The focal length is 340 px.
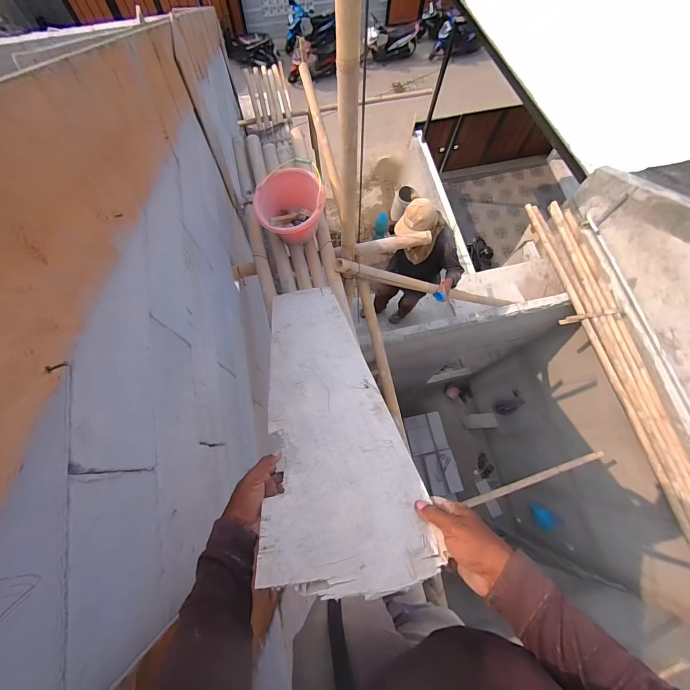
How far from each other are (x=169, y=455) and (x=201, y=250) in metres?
0.68

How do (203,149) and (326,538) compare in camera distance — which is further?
(203,149)

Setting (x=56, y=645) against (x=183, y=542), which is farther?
(x=183, y=542)

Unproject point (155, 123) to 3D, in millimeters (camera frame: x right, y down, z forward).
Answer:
(-459, -535, 814)

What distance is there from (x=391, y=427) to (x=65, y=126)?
67.1 centimetres

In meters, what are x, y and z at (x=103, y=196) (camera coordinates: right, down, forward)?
(-0.378, -0.233, 0.528)

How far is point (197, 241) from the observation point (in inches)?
40.66

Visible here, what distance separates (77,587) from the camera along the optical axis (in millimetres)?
357

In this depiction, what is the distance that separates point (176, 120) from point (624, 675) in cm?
141.8

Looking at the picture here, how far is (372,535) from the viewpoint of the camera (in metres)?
0.45

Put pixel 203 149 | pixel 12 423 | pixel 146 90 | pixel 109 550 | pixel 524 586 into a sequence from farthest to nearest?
pixel 203 149, pixel 146 90, pixel 109 550, pixel 524 586, pixel 12 423

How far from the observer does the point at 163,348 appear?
0.68 m

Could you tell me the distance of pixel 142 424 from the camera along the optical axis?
0.56 metres

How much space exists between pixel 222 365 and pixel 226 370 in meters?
0.04

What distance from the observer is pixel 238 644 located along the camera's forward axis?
0.37 metres

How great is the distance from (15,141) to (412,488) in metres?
0.65

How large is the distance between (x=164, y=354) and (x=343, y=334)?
1.546ft

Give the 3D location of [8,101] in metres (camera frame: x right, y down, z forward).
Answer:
(-0.373, -0.270, 0.374)

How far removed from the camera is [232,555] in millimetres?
451

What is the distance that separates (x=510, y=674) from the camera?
0.32m

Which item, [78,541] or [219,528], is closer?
[78,541]

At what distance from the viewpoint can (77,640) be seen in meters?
0.34

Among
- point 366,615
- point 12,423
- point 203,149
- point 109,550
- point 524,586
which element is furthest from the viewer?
point 203,149
